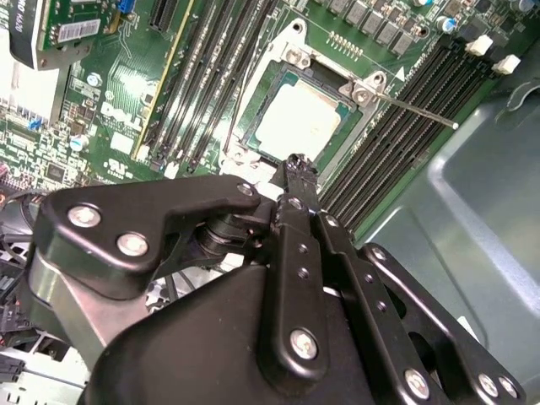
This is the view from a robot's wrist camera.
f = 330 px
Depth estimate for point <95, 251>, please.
64 millimetres
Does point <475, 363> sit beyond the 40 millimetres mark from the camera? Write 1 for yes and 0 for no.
1
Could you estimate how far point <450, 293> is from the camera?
166 millimetres
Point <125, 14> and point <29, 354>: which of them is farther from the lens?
point <29, 354>
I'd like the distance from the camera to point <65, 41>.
138 millimetres
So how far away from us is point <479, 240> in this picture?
165 millimetres
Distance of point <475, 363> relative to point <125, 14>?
218 millimetres
